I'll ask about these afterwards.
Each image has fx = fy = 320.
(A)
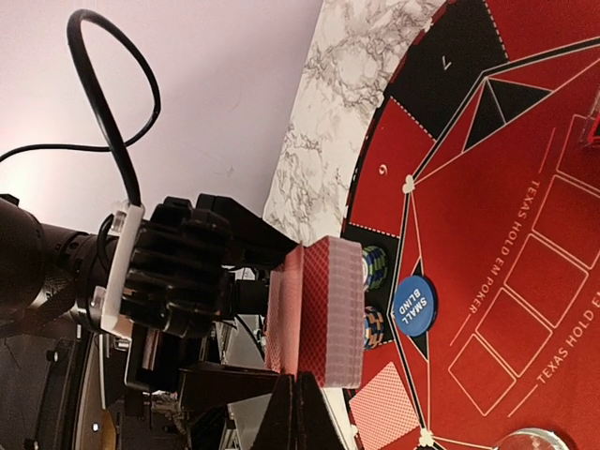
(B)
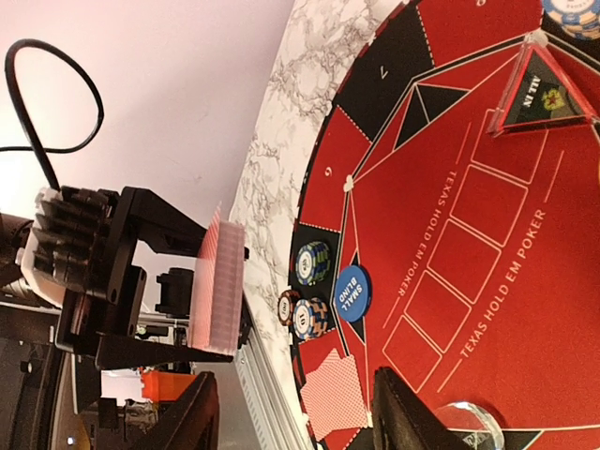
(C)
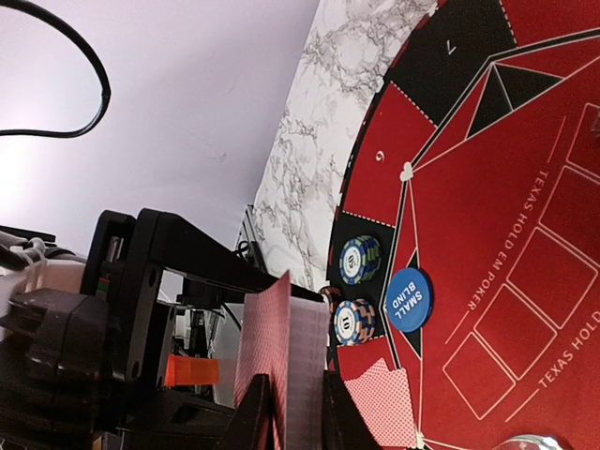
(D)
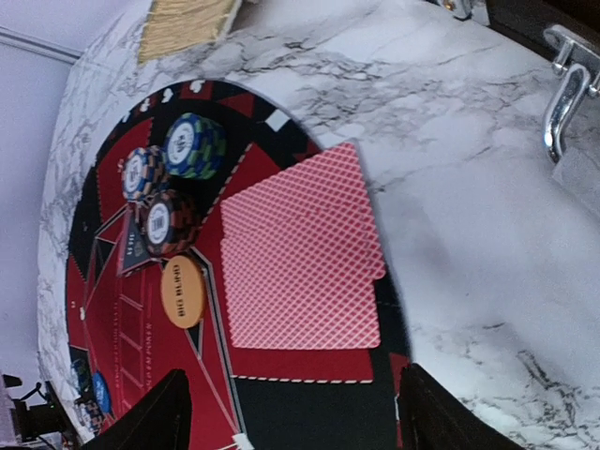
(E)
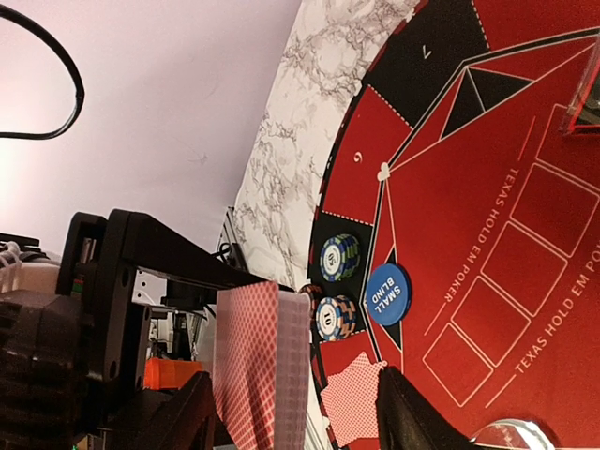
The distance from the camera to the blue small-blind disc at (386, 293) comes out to 239 millimeters.
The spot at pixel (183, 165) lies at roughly 645 millimeters from the camera.
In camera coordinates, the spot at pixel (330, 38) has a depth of 385 millimeters.
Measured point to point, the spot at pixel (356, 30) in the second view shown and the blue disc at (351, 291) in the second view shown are 286 millimeters apart.
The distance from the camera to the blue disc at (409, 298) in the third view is 222 millimeters.
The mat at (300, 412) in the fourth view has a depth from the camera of 145 millimeters.
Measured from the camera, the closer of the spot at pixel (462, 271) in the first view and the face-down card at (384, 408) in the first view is the spot at pixel (462, 271) in the first view.
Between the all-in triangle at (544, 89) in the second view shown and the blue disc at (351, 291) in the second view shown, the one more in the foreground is the all-in triangle.
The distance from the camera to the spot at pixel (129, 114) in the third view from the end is 551 millimeters.
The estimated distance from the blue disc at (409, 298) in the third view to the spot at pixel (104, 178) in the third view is 641 millimeters.
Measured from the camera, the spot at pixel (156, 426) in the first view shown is 2562 millimeters away.
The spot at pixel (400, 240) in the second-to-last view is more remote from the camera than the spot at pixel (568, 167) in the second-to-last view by 43 millimeters.
